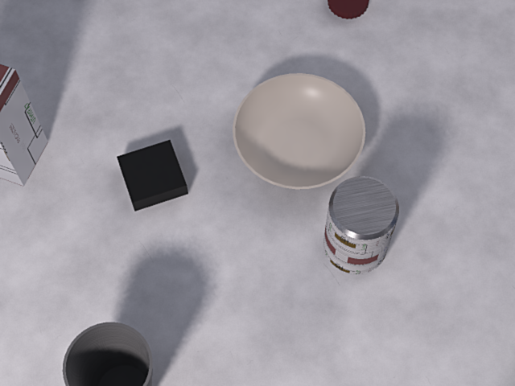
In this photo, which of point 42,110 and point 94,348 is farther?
point 42,110

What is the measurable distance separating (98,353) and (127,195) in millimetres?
214

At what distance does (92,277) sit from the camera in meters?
1.043

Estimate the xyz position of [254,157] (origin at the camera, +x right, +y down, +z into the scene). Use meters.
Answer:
(-0.003, -0.043, 1.093)

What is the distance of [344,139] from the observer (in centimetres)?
110.4

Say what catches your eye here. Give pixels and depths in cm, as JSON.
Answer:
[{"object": "box", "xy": [152, 175], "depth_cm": 107.0}, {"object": "bowl", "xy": [298, 131], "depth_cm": 111.8}]

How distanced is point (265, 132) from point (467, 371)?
1.207 ft

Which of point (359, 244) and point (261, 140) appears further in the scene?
point (261, 140)

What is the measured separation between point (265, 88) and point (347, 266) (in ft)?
0.811

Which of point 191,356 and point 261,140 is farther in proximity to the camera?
point 261,140

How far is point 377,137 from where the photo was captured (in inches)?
44.03

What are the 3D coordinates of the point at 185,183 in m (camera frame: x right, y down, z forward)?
(-0.084, -0.011, 1.065)

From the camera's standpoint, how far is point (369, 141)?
1.116 m

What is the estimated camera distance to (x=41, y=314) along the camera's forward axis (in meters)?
1.025

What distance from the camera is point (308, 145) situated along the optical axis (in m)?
1.109

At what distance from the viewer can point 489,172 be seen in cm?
109.6

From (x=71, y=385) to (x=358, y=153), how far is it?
16.54 inches

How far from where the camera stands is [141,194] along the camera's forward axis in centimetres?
106.0
